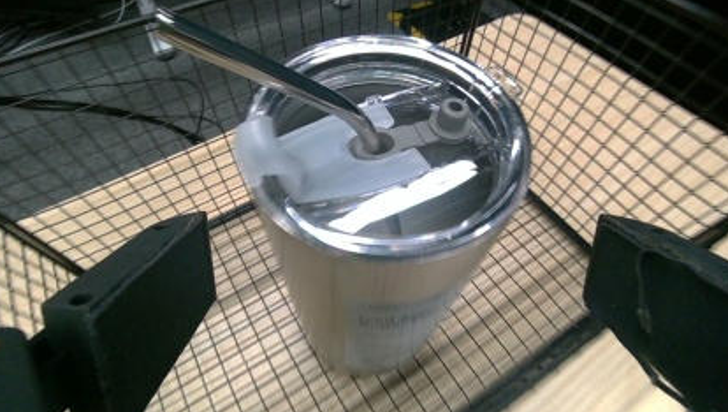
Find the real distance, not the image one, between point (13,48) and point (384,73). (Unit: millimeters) 1957 mm
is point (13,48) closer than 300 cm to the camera Yes
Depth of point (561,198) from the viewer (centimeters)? 31.1 cm
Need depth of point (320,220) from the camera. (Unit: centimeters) 9.8 cm
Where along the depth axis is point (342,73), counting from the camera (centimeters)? 13.3 cm
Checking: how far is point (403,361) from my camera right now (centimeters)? 21.9 cm
